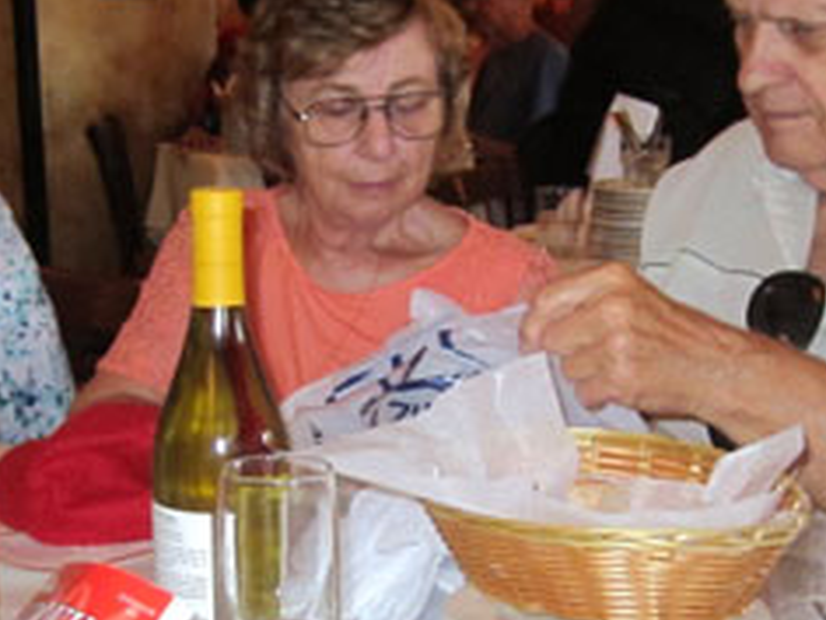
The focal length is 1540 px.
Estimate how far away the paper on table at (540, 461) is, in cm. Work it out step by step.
Edges: (317, 445), (776, 510)
Actual span ≈ 36.4 cm
Apparent span = √((776 - 317)² + (510 - 445)²) = 464 px
Depth = focal length × actual span / apparent span = 1540 × 36.4 / 464 = 120.8 cm
